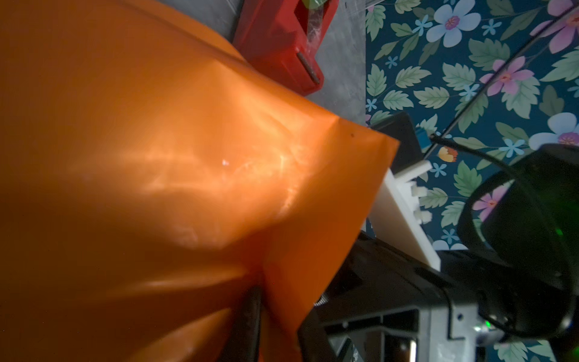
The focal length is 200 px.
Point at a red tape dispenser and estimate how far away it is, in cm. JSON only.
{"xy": [282, 40], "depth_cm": 13.9}
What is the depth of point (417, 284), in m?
0.095
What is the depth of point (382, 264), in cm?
11.6
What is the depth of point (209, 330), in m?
0.079
